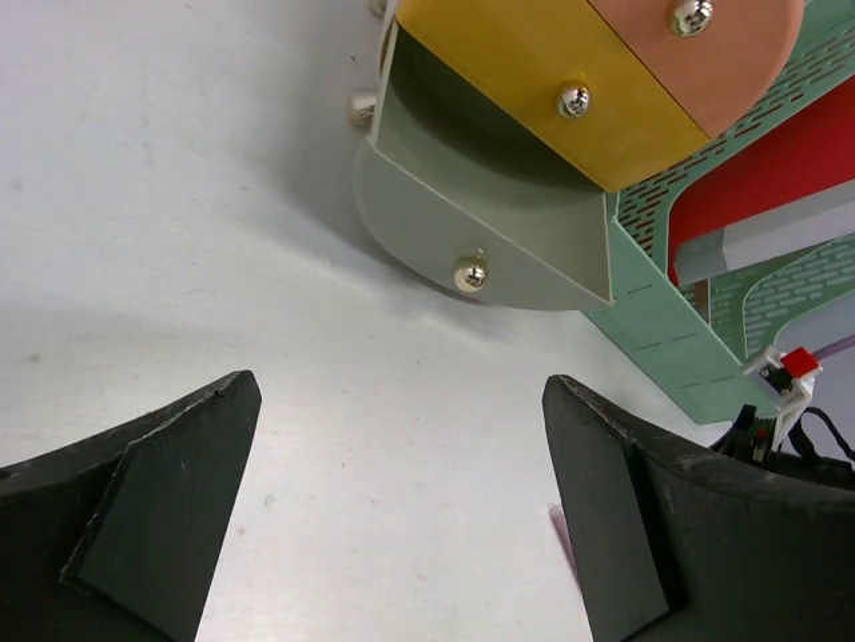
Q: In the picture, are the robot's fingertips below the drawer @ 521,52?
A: yes
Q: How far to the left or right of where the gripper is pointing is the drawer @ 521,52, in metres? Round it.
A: 0.06 m to the right
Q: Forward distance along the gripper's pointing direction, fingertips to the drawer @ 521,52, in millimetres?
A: ~234 mm
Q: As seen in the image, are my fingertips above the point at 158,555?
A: yes
